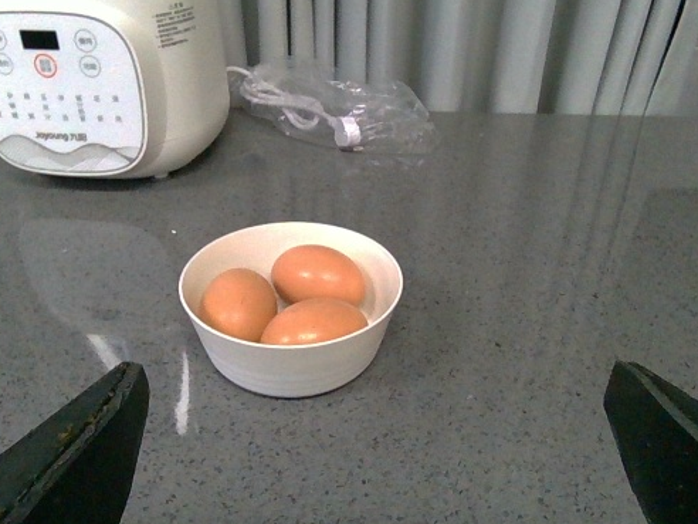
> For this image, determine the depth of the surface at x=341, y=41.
684 mm.
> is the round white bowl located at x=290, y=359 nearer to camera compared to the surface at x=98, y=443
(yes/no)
No.
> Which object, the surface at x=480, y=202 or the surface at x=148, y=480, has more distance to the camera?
The surface at x=480, y=202.
